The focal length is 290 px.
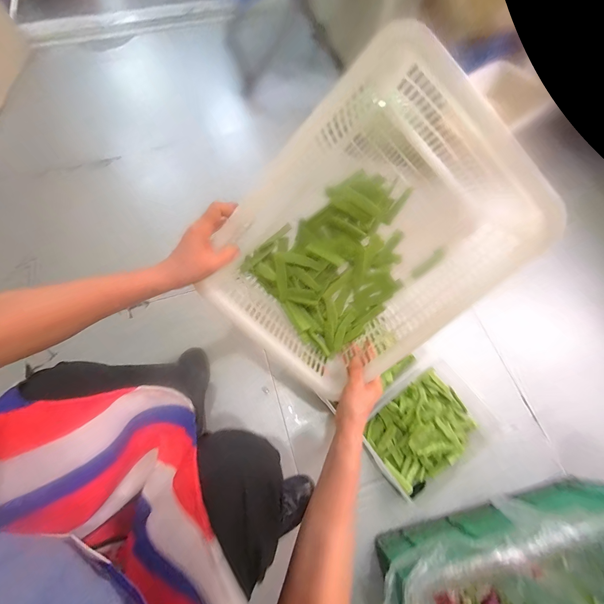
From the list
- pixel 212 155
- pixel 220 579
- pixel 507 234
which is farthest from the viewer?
pixel 212 155

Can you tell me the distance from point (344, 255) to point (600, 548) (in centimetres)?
60.5

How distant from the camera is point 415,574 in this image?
1.456 feet

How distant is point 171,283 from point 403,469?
63.2cm

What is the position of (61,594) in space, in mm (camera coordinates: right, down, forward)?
(-134, 163, 163)

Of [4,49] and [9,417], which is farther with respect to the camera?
[4,49]

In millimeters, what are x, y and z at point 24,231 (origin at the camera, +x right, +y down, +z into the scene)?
(-1091, -276, 1151)

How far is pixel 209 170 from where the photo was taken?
182.4cm

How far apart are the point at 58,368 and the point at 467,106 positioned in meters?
0.56

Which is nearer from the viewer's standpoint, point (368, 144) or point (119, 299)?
point (119, 299)

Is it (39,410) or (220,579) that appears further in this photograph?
(39,410)

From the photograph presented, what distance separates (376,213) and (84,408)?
1.424 ft

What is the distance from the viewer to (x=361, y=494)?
2.228 feet

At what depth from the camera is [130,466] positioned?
0.34 m

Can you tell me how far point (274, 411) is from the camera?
73.2 cm

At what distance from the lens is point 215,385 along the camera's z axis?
2.472 ft

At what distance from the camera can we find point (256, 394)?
0.75 metres

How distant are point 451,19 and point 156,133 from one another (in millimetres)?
1409

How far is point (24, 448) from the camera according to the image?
0.836 feet

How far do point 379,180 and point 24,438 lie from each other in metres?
0.49

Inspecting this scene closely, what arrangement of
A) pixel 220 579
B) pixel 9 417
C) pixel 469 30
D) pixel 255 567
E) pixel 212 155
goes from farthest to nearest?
1. pixel 212 155
2. pixel 469 30
3. pixel 255 567
4. pixel 9 417
5. pixel 220 579

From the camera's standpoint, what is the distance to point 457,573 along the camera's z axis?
0.44m

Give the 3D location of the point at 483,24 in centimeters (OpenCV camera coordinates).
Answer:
(60.9, -93.2, 98.2)
